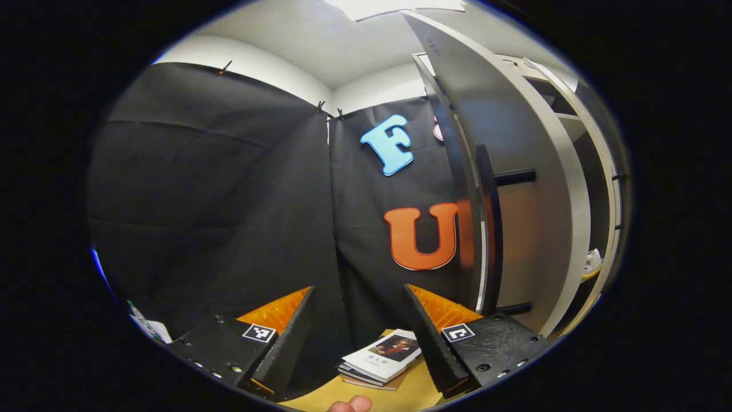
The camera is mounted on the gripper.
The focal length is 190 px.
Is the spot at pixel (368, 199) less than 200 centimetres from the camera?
yes
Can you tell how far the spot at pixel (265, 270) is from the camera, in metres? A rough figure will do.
Approximately 0.51 metres.
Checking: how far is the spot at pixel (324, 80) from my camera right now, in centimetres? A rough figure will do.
137 centimetres, roughly.
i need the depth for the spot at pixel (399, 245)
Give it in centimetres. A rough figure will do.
Estimated at 72 centimetres.
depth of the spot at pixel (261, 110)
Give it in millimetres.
It's about 552 millimetres away.
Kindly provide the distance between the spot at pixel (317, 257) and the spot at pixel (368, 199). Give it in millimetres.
Around 360 millimetres, point to point.
